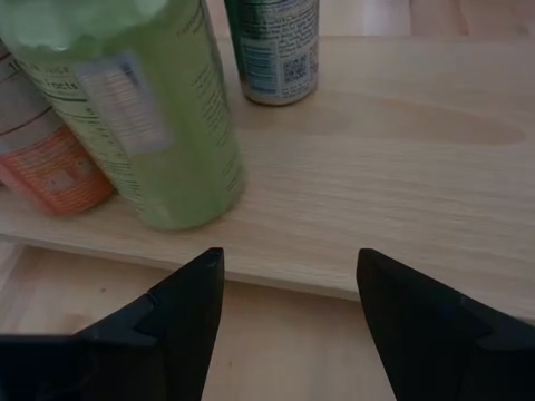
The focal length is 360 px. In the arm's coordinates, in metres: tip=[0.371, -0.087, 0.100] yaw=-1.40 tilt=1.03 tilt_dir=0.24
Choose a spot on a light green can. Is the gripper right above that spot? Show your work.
Light green can: at (116, 56)
Going straight down, the gripper lands at: (301, 357)
Gap right in the picture: about -0.049 m
Gap up in the picture: about 0.050 m
Picture right, in the arm's axes = (cos(yaw), sin(yaw)) = (cos(-1.40), sin(-1.40)) = (0.170, -0.985)
Picture up, in the arm's axes = (-sin(yaw), cos(yaw)) = (0.985, 0.170)
Move = gap right * picture right + gap up * picture up = -0.049 * (0.170, -0.985) + 0.050 * (0.985, 0.170) = (0.041, 0.057) m
Goal = tip + move = (0.371, -0.087) + (0.041, 0.057) = (0.412, -0.030) m
Length of the move = sqrt(0.041^2 + 0.057^2) = 0.070 m
Lined up (within 0.02 m)? 0.070 >= 0.02, so no
